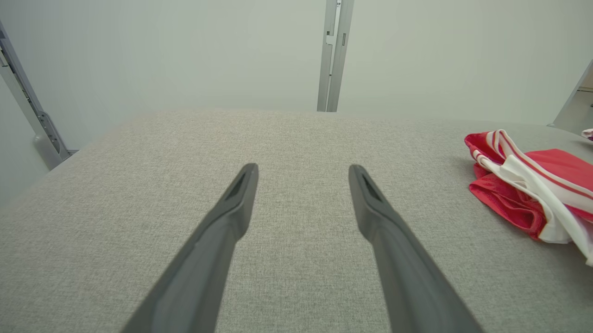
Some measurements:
- Under 0.38 m from the camera, the spot at pixel (393, 41)? Return JSON.
- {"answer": false}
- Roughly how far is the spot at pixel (338, 137) from the spot at pixel (134, 297) in the actual scene in meters? Return JSON.
- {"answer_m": 0.322}
- From where this photo was taken, how far away is the spot at pixel (236, 93) in meters? Return JSON.
- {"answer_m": 0.794}
- Along the viewing direction, how far away is the spot at pixel (134, 297) in meters? Return JSON.
- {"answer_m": 0.172}
